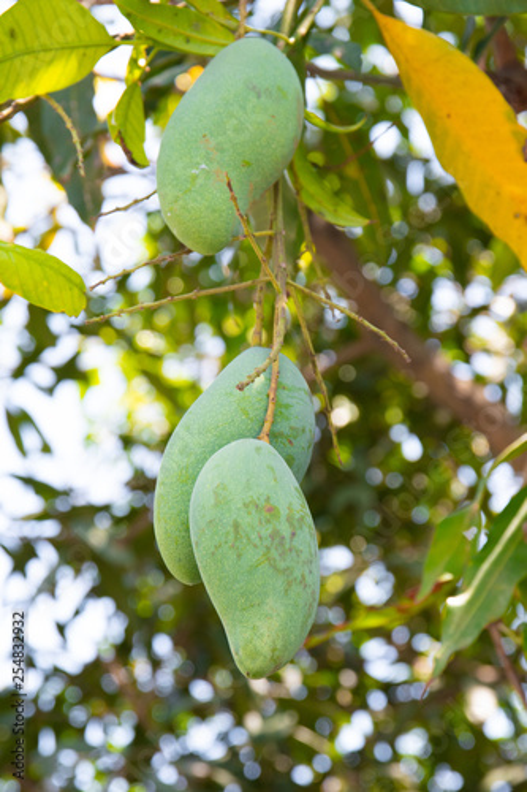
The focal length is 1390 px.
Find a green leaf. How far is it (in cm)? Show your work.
Location: (448, 548)
Edge pixels: (421, 597), (470, 504)
Span in pixels = √((470 − 421)² + (597 − 504)²) = 105 px
Actual span ≈ 7.6 cm
Depth = focal length × actual span ÷ span in pixels = 1390 × 7.6 ÷ 105 = 100.6 cm
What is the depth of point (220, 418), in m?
0.69
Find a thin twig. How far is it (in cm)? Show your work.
Location: (277, 311)
Edge pixels: (268, 441), (280, 184)
Span in pixels = √((280 − 268)² + (441 − 184)²) = 257 px
Actual span ≈ 13.4 cm
Depth = focal length × actual span ÷ span in pixels = 1390 × 13.4 ÷ 257 = 72.5 cm
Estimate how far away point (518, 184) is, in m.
0.81
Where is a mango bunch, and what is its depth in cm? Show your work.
Location: (246, 512)
Edge pixels: (233, 363), (258, 677)
Span in pixels = √((258 − 233)² + (677 − 363)²) = 315 px
Actual span ≈ 14.6 cm
Depth = focal length × actual span ÷ span in pixels = 1390 × 14.6 ÷ 315 = 64.4 cm
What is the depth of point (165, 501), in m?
0.69
